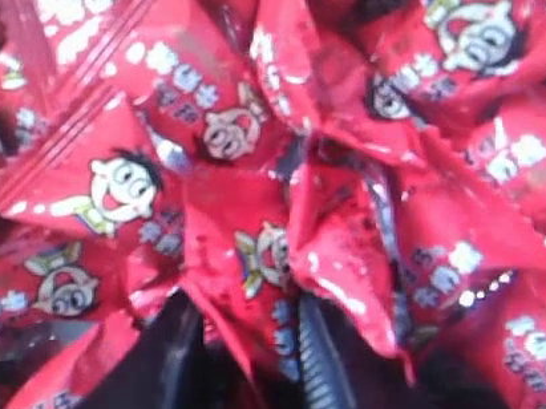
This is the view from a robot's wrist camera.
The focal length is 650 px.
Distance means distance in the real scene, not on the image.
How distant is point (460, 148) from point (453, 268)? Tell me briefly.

Straight line: 20 mm.

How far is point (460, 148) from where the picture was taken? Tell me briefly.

The depth is 109 mm.

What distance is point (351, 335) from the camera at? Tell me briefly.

Around 100 mm.

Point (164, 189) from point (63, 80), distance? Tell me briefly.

Approximately 25 mm.

